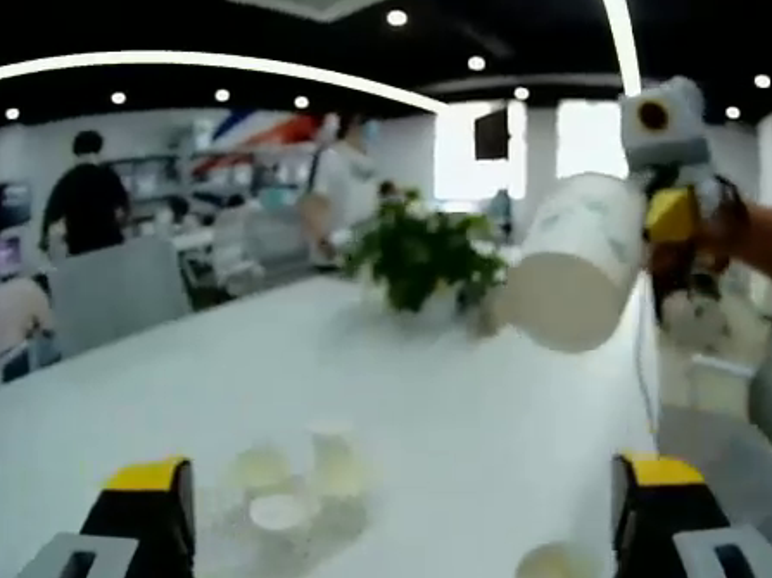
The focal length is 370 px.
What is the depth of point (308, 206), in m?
1.537
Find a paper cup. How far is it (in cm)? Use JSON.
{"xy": [569, 287], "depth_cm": 13.3}
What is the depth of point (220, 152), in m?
4.634
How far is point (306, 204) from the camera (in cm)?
154.2
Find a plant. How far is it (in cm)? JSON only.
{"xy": [415, 251], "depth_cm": 79.4}
